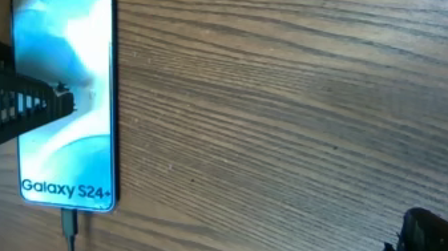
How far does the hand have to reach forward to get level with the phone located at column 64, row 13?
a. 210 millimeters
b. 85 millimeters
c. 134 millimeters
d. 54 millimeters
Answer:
a.
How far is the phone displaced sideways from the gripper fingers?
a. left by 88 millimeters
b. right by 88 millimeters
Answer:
a.
